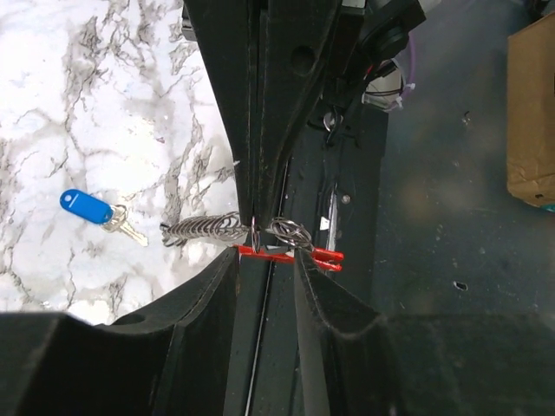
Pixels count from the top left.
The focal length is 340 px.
If the photo were cut vertically halfway between the red clip at (328, 257) and the blue key at (75, 201), would the blue key at (75, 201) be on the left or right piece?
left
To keep a tool well away from the blue key at (75, 201), on which side of the red clip at (328, 257) should it wait, right or left in the image?
right
If you set aside whichever of the silver key at (118, 223) and the red clip at (328, 257) is farther from the camera, is the red clip at (328, 257) what remains?
yes
By the rule that equal-sized things look smaller with distance, which of two equal-sized objects at these positions would seem smallest, the silver key at (118, 223) or the red clip at (328, 257)?
the silver key
